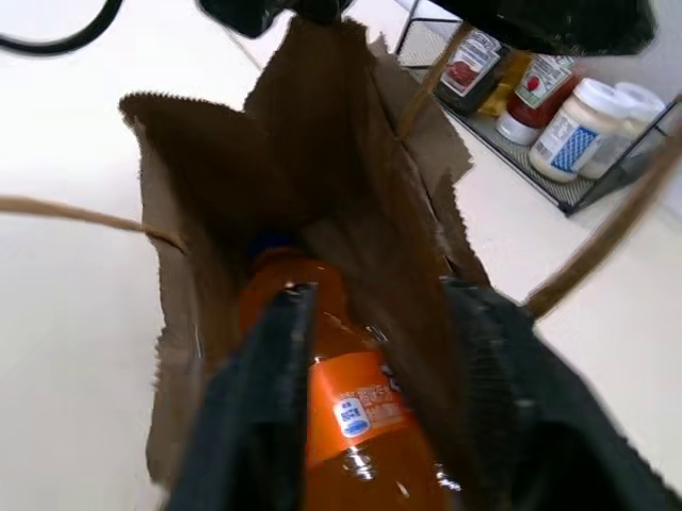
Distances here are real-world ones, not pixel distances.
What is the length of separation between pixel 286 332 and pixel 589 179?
0.542 m

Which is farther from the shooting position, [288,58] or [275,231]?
[275,231]

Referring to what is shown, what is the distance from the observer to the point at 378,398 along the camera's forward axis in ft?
0.567

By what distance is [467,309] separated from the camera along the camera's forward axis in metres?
0.082

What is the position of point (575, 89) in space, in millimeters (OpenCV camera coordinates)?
(260, -177, 453)

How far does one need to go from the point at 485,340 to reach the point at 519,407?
13 millimetres

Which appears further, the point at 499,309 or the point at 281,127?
the point at 281,127

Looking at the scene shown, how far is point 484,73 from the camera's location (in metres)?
0.493

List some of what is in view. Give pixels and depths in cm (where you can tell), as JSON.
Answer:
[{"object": "orange bottle", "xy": [341, 393], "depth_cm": 17.1}, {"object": "brown paper bag", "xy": [320, 181]}]

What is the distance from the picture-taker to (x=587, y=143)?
0.454 metres

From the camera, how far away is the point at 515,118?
0.515 metres

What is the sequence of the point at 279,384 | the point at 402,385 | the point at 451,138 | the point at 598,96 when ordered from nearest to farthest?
the point at 279,384
the point at 451,138
the point at 402,385
the point at 598,96

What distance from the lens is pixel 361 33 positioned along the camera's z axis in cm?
15.6

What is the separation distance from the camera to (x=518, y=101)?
1.672 ft

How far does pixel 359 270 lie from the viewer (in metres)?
0.238

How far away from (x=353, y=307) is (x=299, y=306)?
0.149 meters

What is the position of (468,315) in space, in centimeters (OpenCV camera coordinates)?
(2.5, 1.2, 8.1)
